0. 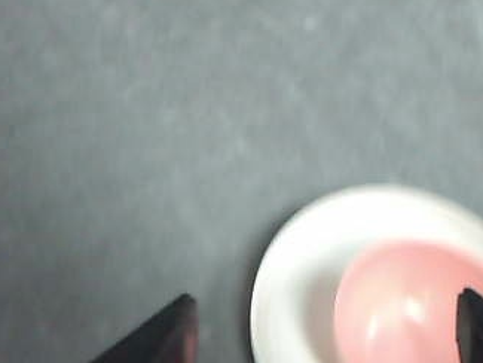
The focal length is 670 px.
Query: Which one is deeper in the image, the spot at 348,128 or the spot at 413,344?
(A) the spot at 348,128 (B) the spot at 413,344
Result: A
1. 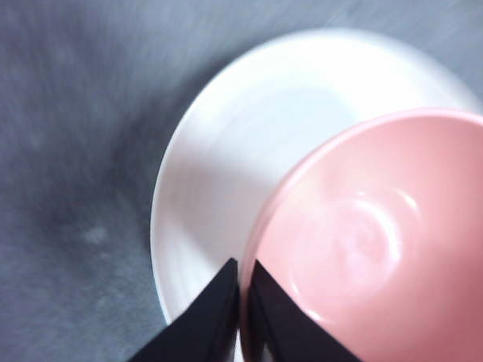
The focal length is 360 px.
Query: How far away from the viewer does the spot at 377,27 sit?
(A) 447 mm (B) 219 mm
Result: B
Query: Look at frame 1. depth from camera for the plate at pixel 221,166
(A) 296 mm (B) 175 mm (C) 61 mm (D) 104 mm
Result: B
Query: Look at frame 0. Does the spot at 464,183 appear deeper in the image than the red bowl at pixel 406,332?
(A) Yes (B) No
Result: A
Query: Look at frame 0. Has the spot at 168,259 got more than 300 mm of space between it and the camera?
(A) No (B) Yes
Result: B
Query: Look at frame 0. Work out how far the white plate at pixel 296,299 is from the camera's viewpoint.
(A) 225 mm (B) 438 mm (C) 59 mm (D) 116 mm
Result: B
